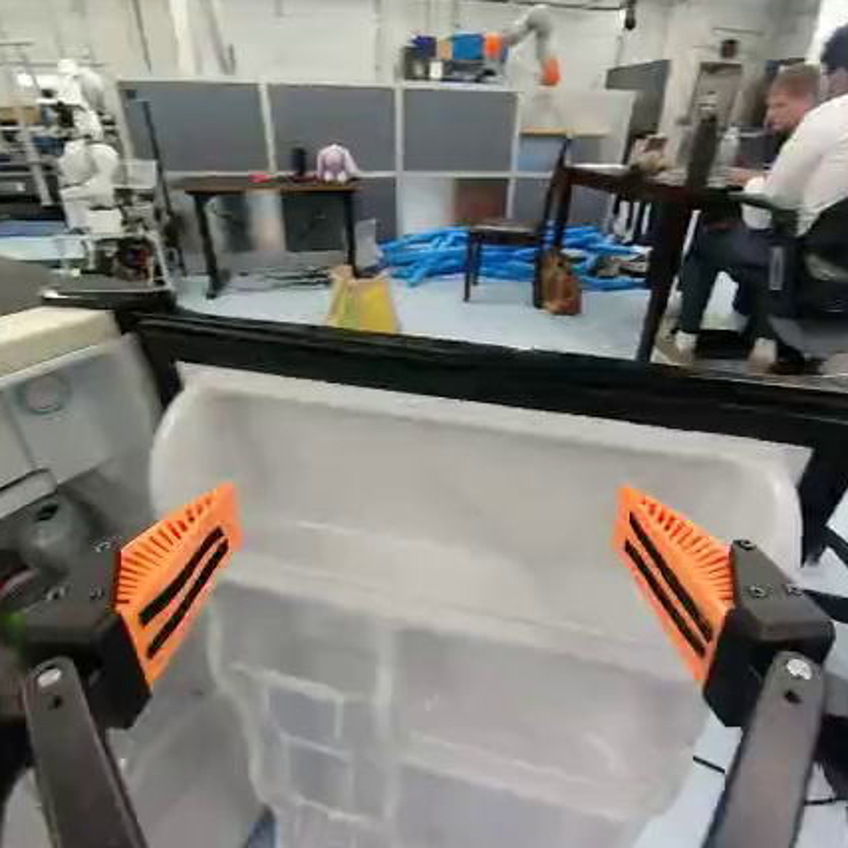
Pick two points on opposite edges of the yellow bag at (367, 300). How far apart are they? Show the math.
True size ≈ 30.9 cm
Edges: (332, 295), (391, 304)
Size in the image = sqrt((391 - 332)^2 + (304 - 295)^2) = 60 px
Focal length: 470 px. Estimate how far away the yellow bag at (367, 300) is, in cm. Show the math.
Distance = focal length * true size / size in the image = 470 * 30.9 / 60 = 242.1 cm
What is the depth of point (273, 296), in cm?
303.5
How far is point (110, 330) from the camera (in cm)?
33.7
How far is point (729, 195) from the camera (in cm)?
175.5
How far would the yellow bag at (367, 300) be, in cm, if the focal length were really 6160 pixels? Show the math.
Distance = focal length * true size / size in the image = 6160 * 30.9 / 60 = 3172.4 cm
